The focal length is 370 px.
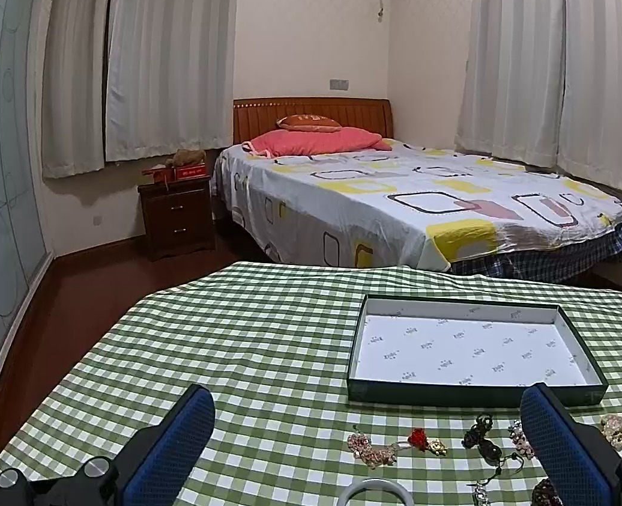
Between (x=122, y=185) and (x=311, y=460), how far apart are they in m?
2.488

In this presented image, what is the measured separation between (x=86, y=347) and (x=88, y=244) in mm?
1241

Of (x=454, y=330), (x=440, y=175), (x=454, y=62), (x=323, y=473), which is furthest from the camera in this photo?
(x=454, y=62)

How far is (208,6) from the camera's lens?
2.081 metres

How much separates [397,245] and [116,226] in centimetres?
223.2

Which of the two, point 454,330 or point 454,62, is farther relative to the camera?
point 454,62

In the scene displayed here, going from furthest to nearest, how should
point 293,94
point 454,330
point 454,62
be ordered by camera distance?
1. point 293,94
2. point 454,62
3. point 454,330

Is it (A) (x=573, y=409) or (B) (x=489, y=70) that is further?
(B) (x=489, y=70)

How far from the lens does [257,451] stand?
0.343m

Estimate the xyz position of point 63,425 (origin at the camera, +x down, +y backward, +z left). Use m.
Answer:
(0.206, -0.360, 0.330)

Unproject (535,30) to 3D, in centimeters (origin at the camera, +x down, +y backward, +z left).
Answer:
(-132.3, -154.3, -120.3)

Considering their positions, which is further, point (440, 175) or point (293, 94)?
point (293, 94)

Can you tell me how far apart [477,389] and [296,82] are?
2.785 meters

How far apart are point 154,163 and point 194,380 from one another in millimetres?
2293

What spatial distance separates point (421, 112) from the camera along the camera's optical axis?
8.914ft

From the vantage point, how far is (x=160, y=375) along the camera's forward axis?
46.4 centimetres

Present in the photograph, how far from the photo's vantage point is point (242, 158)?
2.173 meters

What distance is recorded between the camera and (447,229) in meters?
0.794

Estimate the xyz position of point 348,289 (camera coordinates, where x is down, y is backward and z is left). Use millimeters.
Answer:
(67, -680, -69)

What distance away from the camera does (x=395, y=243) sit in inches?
34.00

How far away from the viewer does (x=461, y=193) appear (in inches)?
45.45

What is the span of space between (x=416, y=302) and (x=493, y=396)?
0.225m

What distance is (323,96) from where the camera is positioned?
2.819m
